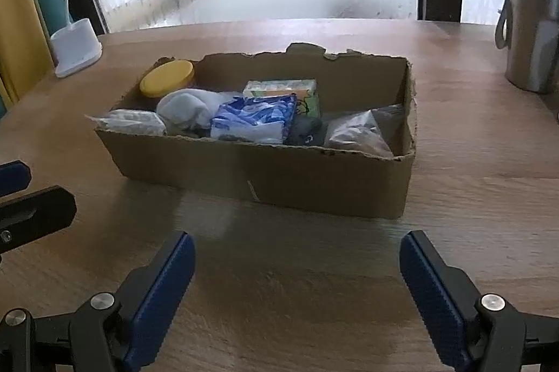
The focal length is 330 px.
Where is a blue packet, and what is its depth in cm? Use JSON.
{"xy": [251, 115], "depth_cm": 24.1}
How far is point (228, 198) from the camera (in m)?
0.266
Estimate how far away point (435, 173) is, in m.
0.260
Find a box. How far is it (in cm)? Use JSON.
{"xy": [281, 180], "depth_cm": 22.6}
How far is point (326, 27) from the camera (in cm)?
51.1
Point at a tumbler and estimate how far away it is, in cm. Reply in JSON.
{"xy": [538, 29], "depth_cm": 27.6}
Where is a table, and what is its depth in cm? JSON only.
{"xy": [465, 224], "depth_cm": 22.0}
